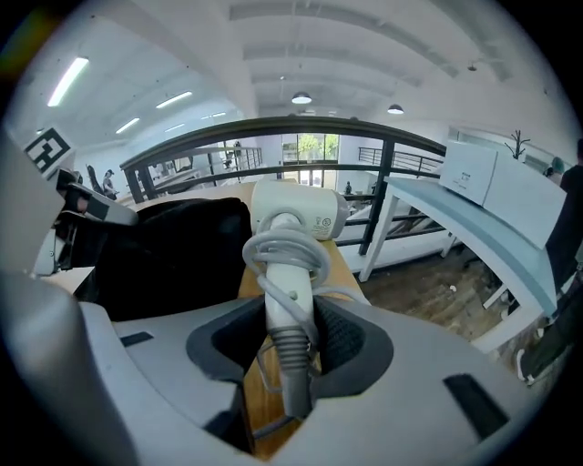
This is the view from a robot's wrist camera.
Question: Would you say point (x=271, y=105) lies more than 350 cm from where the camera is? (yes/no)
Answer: yes

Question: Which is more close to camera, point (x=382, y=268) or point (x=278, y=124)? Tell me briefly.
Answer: Should be point (x=278, y=124).

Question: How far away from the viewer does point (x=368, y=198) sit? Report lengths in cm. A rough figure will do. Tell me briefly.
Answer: 77 cm, roughly.

